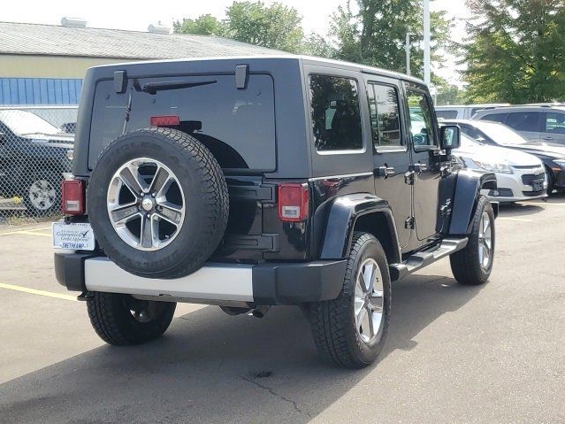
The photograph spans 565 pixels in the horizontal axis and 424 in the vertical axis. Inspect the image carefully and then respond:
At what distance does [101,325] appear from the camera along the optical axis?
535cm

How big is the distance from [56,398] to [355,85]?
2.80 metres

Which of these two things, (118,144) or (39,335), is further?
(39,335)

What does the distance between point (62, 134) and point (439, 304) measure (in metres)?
8.79

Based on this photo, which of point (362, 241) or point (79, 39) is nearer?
point (362, 241)

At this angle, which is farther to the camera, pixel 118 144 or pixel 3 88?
pixel 3 88

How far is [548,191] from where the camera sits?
14.5m

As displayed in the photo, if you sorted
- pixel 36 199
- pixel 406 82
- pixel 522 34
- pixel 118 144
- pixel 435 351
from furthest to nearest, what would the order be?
pixel 522 34
pixel 36 199
pixel 406 82
pixel 435 351
pixel 118 144

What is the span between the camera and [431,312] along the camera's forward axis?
20.9 feet

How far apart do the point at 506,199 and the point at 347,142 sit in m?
8.44

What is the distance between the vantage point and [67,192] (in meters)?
5.01

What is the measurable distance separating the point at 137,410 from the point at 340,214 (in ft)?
5.37

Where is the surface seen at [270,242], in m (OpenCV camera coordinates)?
(-0.07, 0.18, 4.49)

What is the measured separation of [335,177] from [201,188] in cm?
92

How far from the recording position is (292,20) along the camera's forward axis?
67.1 meters

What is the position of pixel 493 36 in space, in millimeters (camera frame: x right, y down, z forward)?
(7226, -5986, 26016)

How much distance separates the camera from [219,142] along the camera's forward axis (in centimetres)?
465

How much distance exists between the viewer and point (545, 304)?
6502 mm

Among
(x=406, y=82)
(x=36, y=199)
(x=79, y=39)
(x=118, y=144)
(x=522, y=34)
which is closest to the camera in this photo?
(x=118, y=144)

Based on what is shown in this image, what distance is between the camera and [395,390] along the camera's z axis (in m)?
4.49

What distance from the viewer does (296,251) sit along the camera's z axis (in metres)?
4.47

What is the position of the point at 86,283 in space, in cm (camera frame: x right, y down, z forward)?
(-124, 45, 480)

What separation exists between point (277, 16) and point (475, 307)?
61834mm
